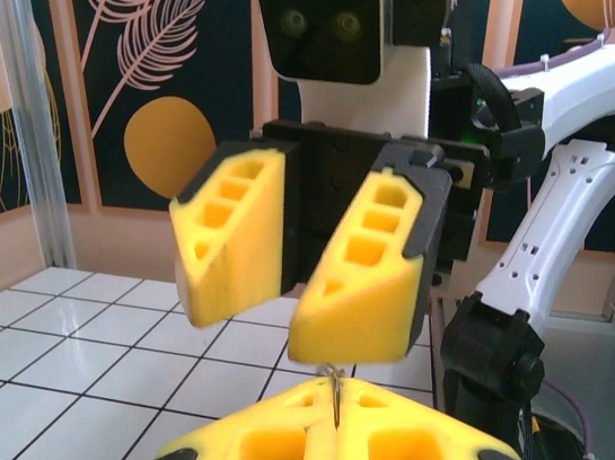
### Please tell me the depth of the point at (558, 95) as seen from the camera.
I'd say 320 mm.

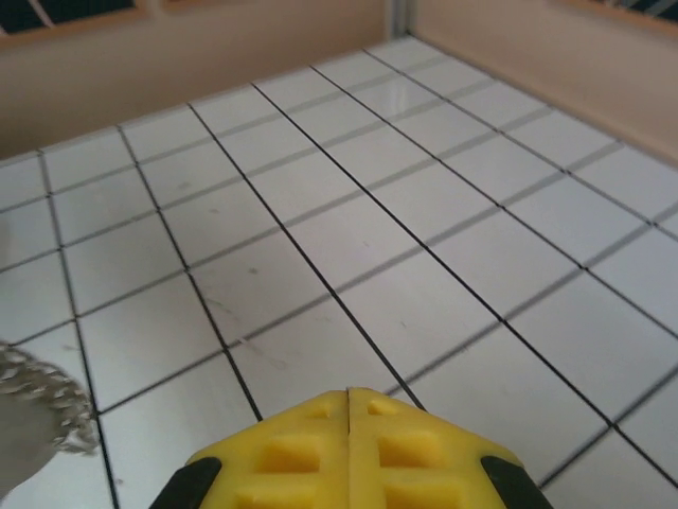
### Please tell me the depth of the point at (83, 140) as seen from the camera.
I'd say 549 mm.

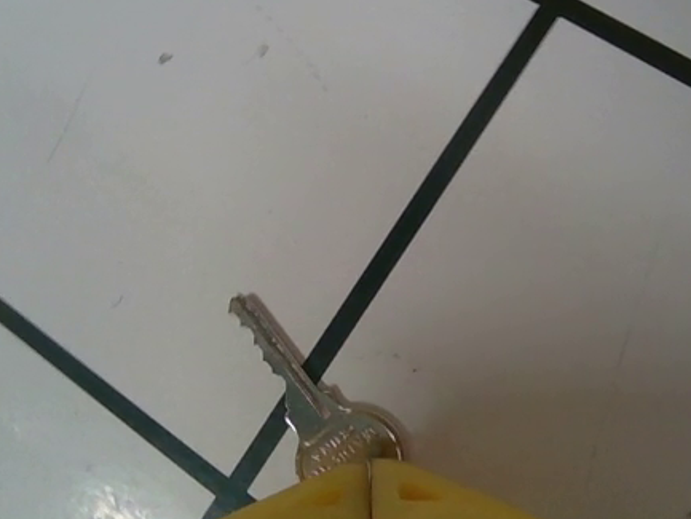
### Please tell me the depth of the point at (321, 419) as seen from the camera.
I'd say 106 mm.

